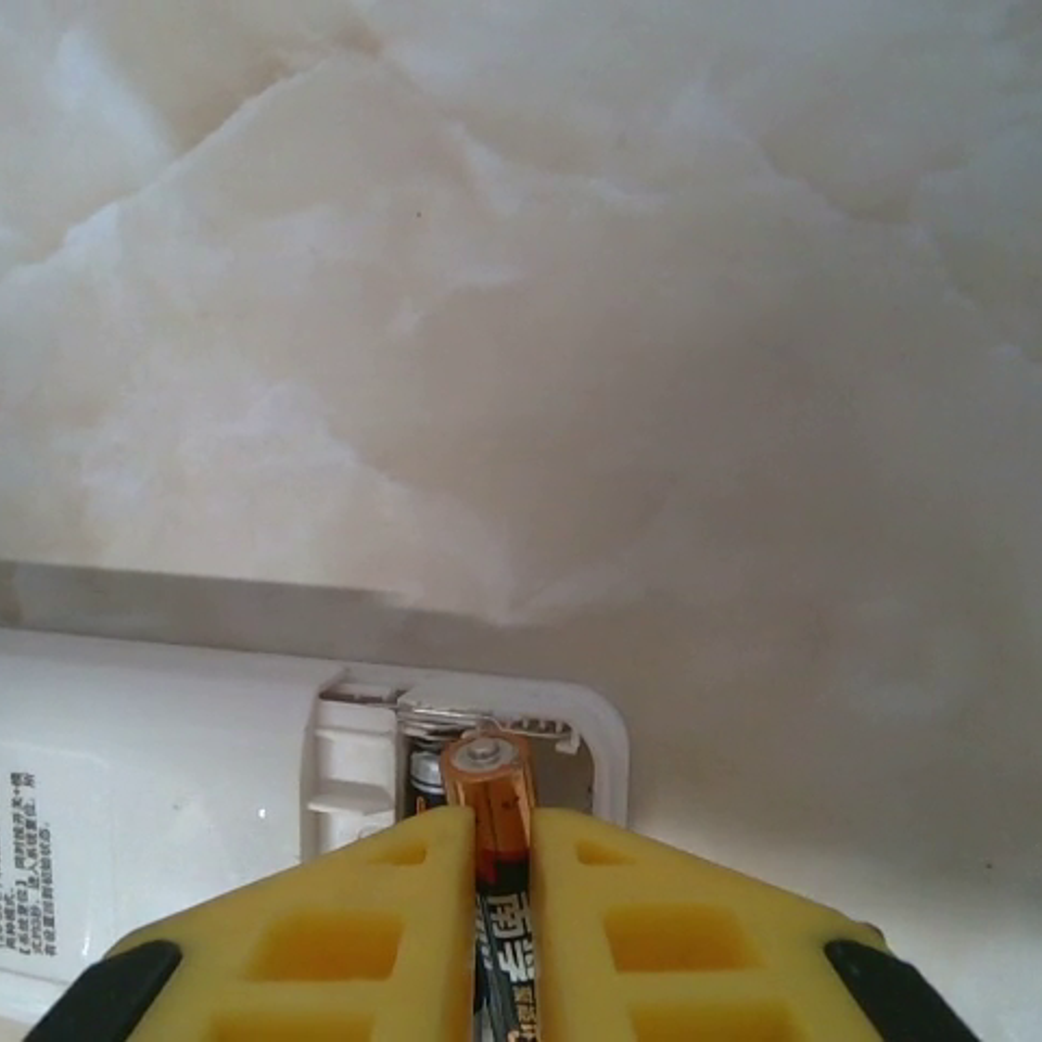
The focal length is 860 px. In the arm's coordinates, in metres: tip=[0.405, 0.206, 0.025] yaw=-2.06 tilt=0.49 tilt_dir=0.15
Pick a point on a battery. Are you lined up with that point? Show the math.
Battery: at (489, 776)
Where the gripper would land: (507, 852)
Gap right in the picture: about -0.002 m
Gap up in the picture: about 0.009 m
Picture right, in the arm's axes = (cos(yaw), sin(yaw)) = (cos(-2.06), sin(-2.06)) = (-0.470, -0.883)
Picture up, in the arm's axes = (-sin(yaw), cos(yaw)) = (0.883, -0.470)
Move = gap right * picture right + gap up * picture up = -0.002 * (-0.470, -0.883) + 0.009 * (0.883, -0.470) = (0.009, -0.002) m
Target = tip + move = (0.405, 0.206) + (0.009, -0.002) = (0.414, 0.204) m
Length of the move = sqrt(0.009^2 + (-0.002)^2) = 0.009 m
Lined up (within 0.02 m)? 0.009 < 0.02, so yes
